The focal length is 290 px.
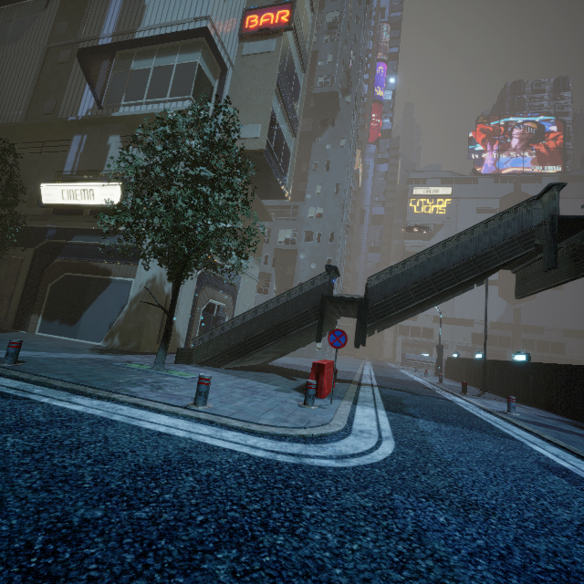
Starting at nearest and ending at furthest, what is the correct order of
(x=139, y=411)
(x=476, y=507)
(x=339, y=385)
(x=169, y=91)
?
(x=476, y=507) → (x=139, y=411) → (x=339, y=385) → (x=169, y=91)

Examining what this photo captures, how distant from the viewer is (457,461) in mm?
4402

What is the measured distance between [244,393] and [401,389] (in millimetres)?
8795

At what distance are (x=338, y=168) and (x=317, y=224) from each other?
7290 millimetres

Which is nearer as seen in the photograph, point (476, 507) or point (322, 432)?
point (476, 507)

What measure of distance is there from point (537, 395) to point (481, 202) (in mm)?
74176

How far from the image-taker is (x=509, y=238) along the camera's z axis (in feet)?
31.5

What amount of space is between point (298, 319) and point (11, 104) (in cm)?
2368

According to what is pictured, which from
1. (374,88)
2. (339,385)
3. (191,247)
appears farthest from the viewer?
(374,88)

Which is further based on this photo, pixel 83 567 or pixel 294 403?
pixel 294 403

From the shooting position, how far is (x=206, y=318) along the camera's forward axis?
17.0 m

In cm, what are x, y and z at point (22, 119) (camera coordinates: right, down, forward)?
(-1658, -1058, 1795)

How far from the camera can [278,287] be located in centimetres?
3794

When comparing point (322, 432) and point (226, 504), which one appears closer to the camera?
point (226, 504)

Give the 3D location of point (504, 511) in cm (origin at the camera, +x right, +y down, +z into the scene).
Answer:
(221, 228, 304)

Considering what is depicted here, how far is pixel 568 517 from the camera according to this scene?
3086 mm

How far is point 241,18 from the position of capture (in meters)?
19.0

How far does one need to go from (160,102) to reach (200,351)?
1423 centimetres

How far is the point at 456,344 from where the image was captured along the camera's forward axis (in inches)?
2653

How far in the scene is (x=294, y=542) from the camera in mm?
2131

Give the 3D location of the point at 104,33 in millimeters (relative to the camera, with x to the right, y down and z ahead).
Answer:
(-11379, -15698, 17719)

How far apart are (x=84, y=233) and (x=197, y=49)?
11915mm

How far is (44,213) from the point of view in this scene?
1609 centimetres
